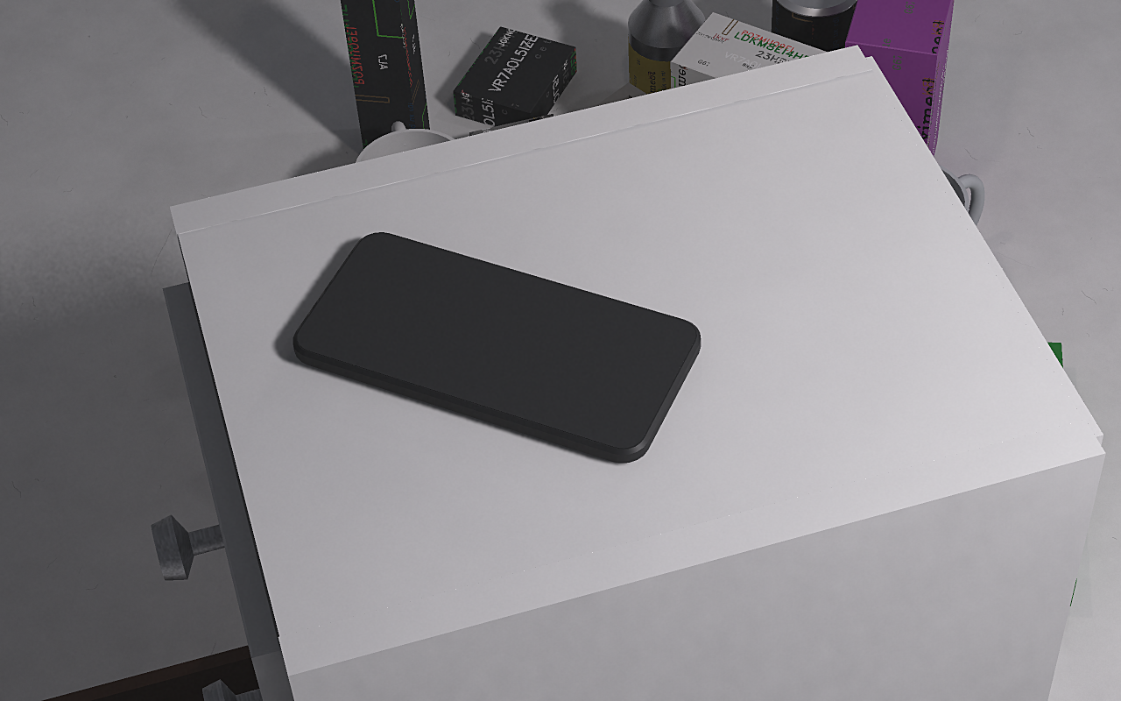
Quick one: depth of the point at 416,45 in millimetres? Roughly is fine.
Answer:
Approx. 1638 mm
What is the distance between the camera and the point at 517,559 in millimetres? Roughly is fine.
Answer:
Approx. 793 mm
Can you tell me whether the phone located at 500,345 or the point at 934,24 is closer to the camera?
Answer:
The phone located at 500,345
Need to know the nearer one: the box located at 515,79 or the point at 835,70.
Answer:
The point at 835,70
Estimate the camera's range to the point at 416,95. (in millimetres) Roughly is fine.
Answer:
Approx. 1655 mm
